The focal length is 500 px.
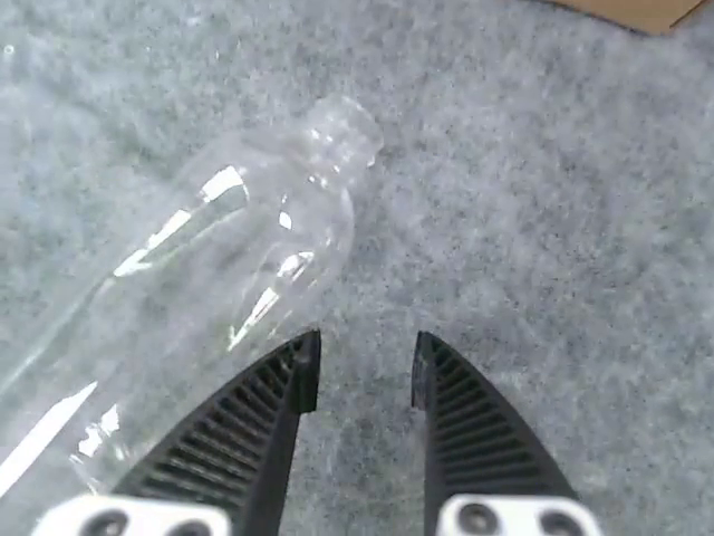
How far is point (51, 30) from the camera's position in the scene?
14.0cm

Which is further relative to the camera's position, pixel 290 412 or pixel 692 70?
pixel 692 70

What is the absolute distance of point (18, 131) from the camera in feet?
0.447

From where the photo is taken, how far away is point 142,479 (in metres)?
0.083

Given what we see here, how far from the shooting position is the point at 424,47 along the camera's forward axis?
150 millimetres

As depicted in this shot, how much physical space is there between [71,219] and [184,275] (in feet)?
0.109

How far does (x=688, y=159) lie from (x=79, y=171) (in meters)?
0.177

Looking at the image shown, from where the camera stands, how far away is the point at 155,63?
14.1 cm

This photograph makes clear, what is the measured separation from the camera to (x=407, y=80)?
0.148 m

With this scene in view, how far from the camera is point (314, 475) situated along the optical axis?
0.135m

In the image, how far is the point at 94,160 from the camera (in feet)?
0.451

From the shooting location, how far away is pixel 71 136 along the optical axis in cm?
13.8

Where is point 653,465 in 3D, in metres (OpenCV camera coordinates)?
(0.082, 0.056, 0.144)

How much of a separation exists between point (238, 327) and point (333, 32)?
3.50 inches

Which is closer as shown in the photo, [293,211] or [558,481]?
[558,481]

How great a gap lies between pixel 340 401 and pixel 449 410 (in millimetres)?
42

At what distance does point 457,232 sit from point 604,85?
0.065 meters

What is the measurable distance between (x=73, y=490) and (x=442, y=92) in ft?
0.468

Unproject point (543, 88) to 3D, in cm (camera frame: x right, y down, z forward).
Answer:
(5.3, -5.4, 15.2)

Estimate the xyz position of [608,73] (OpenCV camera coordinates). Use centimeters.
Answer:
(7.4, -6.0, 15.5)
